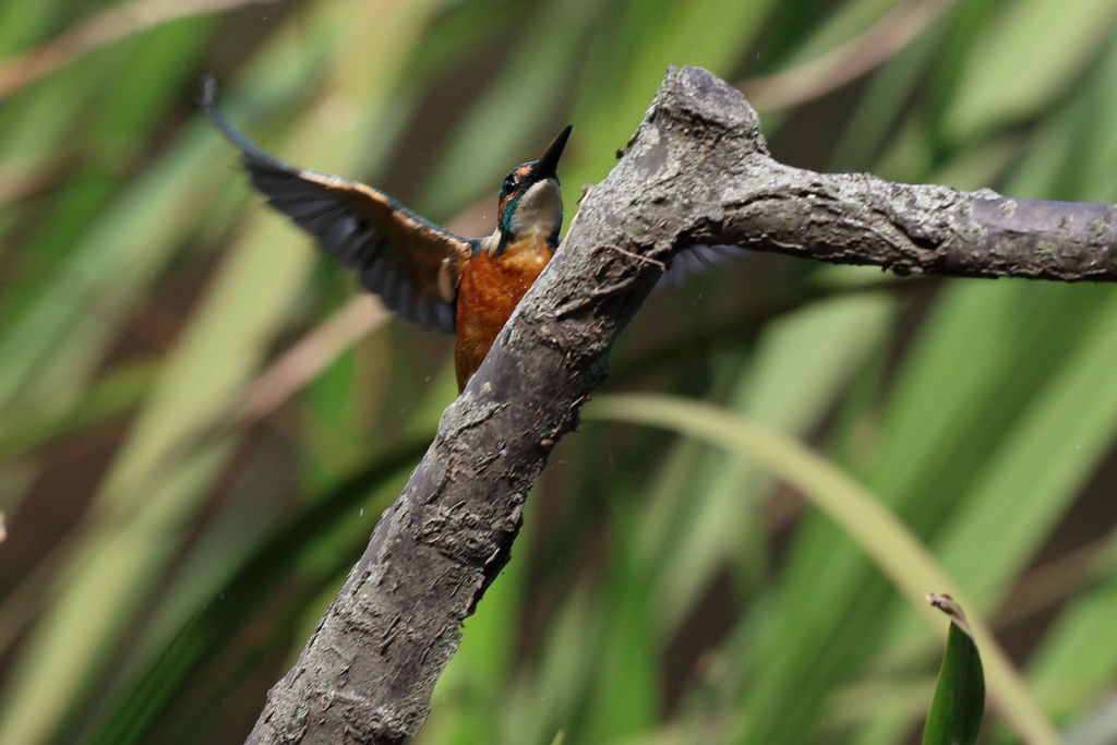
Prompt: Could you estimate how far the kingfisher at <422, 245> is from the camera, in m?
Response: 0.638

